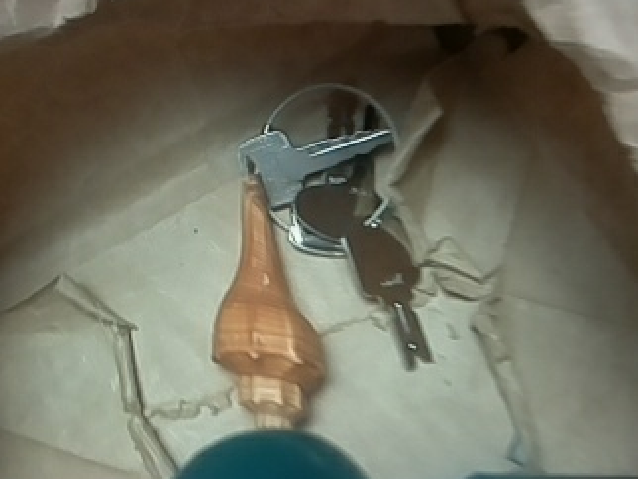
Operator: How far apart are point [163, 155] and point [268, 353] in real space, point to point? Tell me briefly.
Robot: The real-world distance between point [163, 155] and point [268, 353] is approximately 0.082 meters.
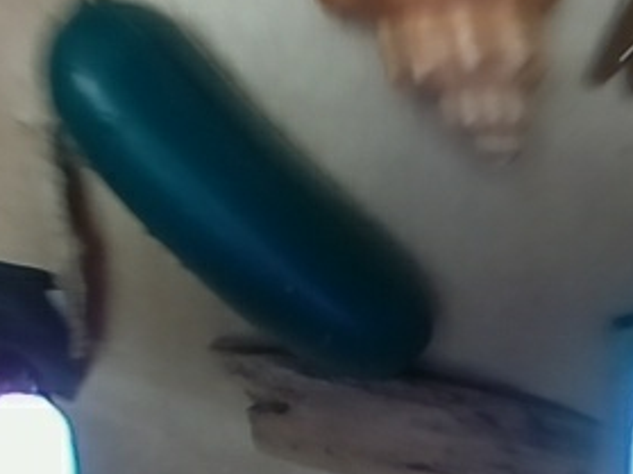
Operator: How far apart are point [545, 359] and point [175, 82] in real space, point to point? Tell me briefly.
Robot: The real-world distance between point [545, 359] and point [175, 82] is approximately 0.075 meters.
